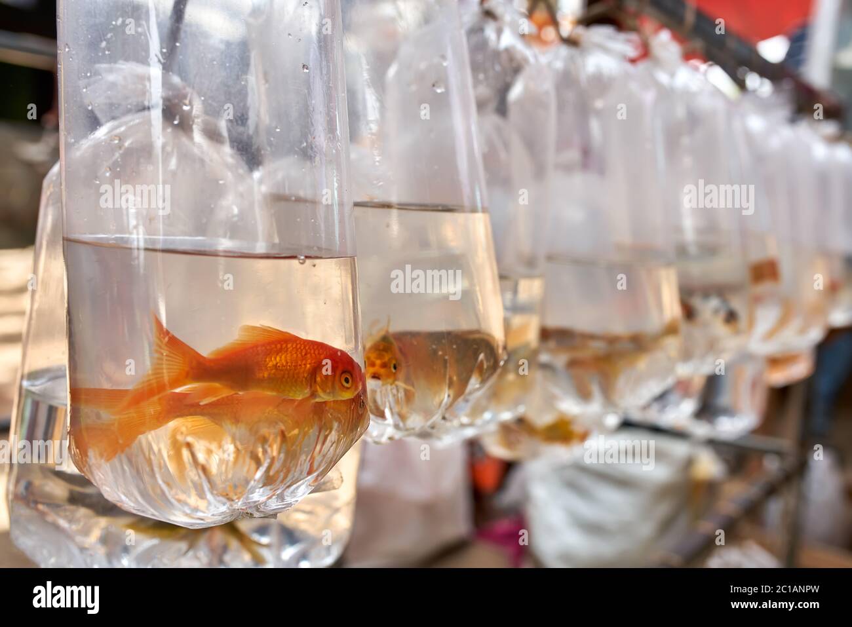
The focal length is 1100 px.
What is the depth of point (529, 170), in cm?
66.8
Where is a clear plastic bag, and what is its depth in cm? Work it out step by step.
Pixel: (607, 243)
Opposite edges: (607, 28), (607, 423)
Apparent size = 423 - 28 = 395 px
Physical size ≈ 26.3 cm
Distance from the camera = focal length * physical size / apparent size = 1100 * 26.3 / 395 = 73.2 cm
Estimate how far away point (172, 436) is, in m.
0.41
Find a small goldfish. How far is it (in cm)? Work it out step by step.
Pixel: (251, 367)
Opposite edges: (151, 367), (360, 369)
Apparent size = sqrt((360 - 151)^2 + (369 - 367)^2) = 209 px
Physical size ≈ 8.0 cm
Distance from the camera = focal length * physical size / apparent size = 1100 * 8.0 / 209 = 42.1 cm
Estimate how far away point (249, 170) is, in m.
0.44
